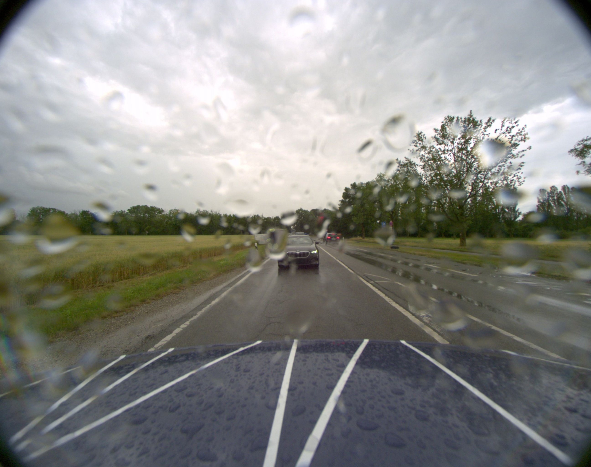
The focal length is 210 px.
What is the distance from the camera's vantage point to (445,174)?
1839 cm

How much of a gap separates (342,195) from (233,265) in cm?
4840

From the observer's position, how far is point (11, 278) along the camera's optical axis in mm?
5775

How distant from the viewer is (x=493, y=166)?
20.8 metres

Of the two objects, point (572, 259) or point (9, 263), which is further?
point (572, 259)

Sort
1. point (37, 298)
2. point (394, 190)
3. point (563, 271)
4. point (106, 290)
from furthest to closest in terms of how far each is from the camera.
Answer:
point (394, 190)
point (563, 271)
point (106, 290)
point (37, 298)

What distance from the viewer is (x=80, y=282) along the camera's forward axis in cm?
683

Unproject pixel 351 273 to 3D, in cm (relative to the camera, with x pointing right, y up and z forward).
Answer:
(222, -153, 844)

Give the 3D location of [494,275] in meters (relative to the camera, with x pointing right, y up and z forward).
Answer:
(8.27, -1.66, 8.67)

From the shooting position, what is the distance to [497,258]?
1346 cm

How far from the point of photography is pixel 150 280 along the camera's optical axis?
861cm

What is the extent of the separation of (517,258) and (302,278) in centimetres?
1680

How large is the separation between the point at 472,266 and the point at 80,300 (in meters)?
17.3

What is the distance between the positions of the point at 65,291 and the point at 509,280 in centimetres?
1510

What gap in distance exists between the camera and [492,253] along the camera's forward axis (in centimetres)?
1716

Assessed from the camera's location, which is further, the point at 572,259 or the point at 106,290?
the point at 572,259

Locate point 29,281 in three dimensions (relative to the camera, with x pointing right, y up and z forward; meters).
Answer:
(-7.21, -1.23, 5.61)

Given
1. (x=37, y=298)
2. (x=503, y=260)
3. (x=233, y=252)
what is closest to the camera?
(x=37, y=298)

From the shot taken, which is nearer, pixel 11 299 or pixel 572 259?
pixel 11 299

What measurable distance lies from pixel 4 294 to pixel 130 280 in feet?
11.8

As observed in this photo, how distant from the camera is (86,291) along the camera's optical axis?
6962mm

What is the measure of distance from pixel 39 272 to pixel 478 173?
3001 cm

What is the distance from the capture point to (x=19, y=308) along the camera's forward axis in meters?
5.37
